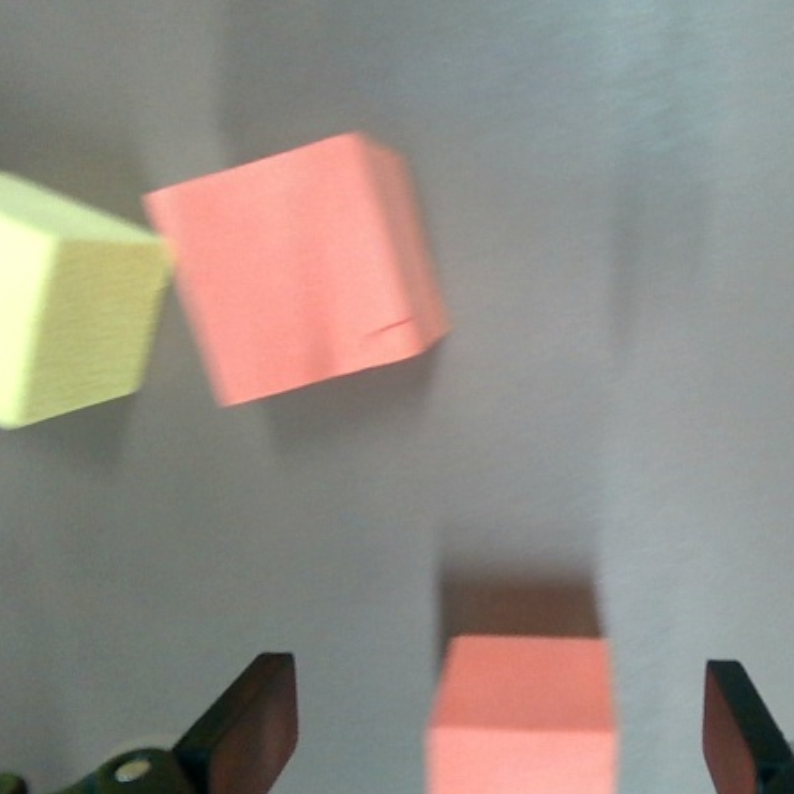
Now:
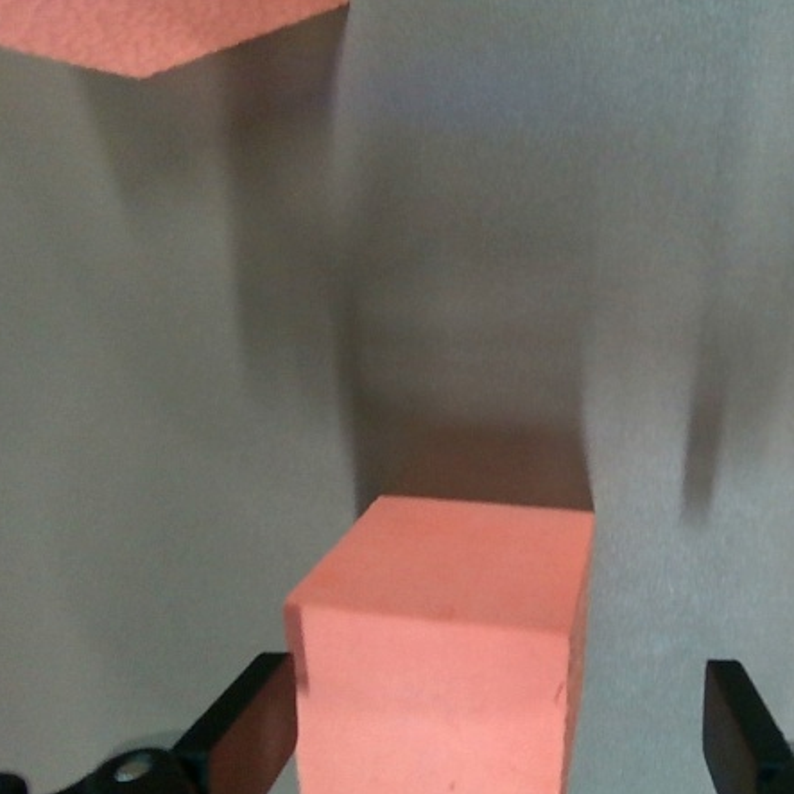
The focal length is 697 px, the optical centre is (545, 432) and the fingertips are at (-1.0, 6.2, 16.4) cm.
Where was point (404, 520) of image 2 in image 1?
[483, 654]
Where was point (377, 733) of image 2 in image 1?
out of view
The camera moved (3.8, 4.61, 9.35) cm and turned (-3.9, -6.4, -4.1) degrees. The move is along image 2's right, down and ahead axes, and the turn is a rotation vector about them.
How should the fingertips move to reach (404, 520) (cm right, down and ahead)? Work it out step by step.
In image 1: (483, 654)
Lens distortion: small
With the camera's turn undone = (483, 654) rotated by (3.9, 6.4, 4.1) degrees = (548, 600)
Parallax in x = 548 - 404 = 144 px
Pixels from centre = 548 - 545 = 3 px
Depth = (focal length × move right - pixels from centre × move ahead) / parallax = (697 × 3.8 - 3 × 9.35) / 144 = (2648.6 - 28.05) / 144 = 2620.55 / 144 = 18.2 cm
Right of the camera = (x - centre x) × depth / focal length = (404 - 545) × 18.2 / 697 = -3.7 cm
Down from the camera = (y - centre y) × depth / focal length = (520 - 432) × 18.2 / 697 = 2.3 cm
From the fingertips = (right, down, depth) - fingertips = (-3.7, 2.3, 18.2) - (-1.0, 6.2, 16.4) = (-2.7, -3.9, 1.8) cm
Would the fingertips close on that exact spot? no
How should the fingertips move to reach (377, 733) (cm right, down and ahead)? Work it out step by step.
In image 1: out of view, so can't triangulate
Depth by eye ≈ 15.0 cm
Right of the camera = (x - centre x) × depth / focal length = (377 - 545) × 15.0 / 697 = -3.6 cm
Down from the camera = (y - centre y) × depth / focal length = (733 - 432) × 15.0 / 697 = 6.5 cm
From the fingertips = (right, down, depth) - fingertips = (-3.6, 6.5, 15.0) - (-1.0, 6.2, 16.4) = (-2.6, 0.3, -1.4) cm
Would the fingertips close on that exact spot? maybe
